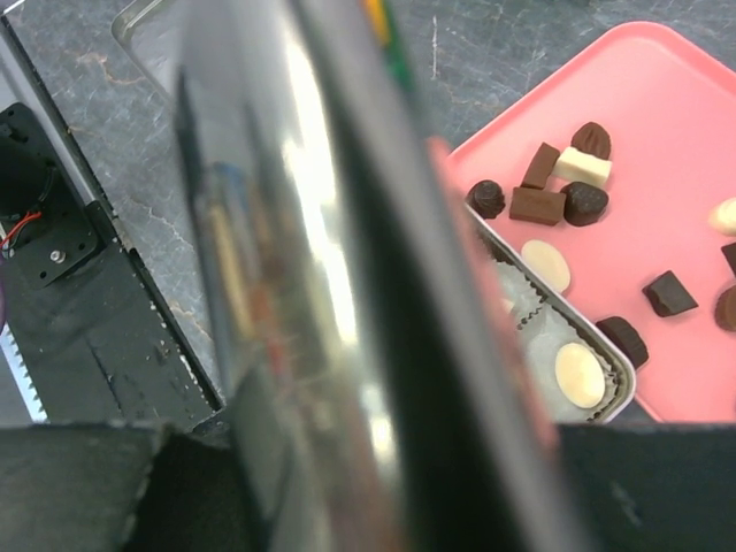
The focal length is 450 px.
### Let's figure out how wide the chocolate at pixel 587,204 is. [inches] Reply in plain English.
The width of the chocolate at pixel 587,204 is 1.1 inches.

